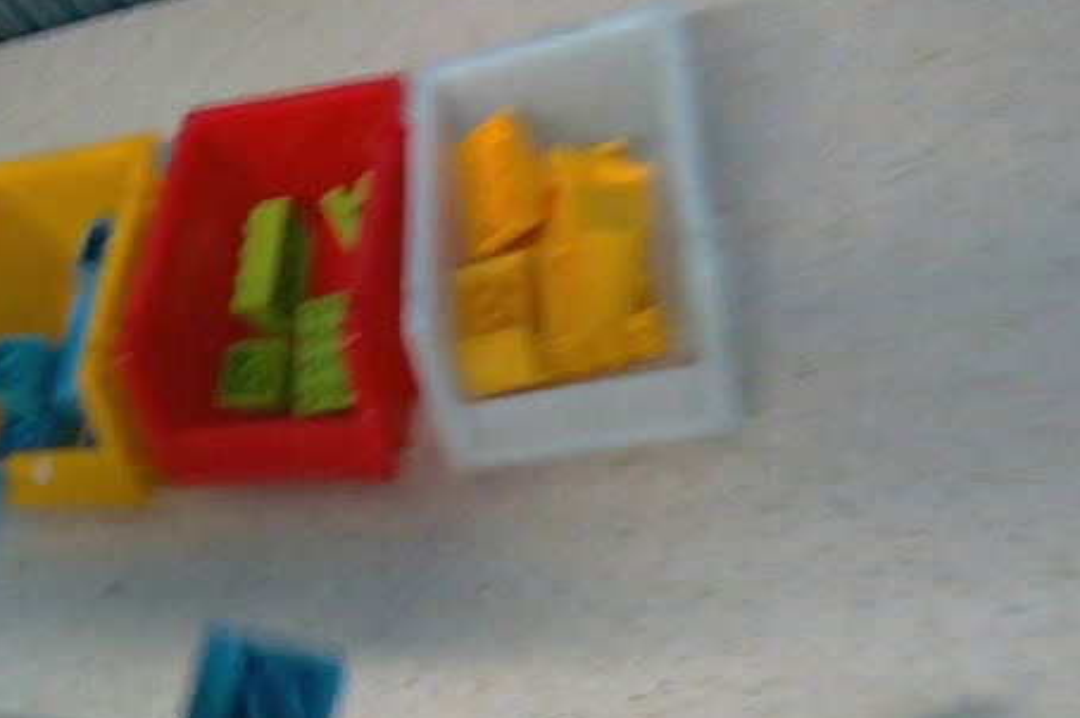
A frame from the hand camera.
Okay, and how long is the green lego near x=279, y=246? 0.071 m
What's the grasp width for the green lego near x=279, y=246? 0.034 m
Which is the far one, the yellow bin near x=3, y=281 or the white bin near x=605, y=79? The yellow bin
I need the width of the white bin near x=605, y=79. 0.121 m
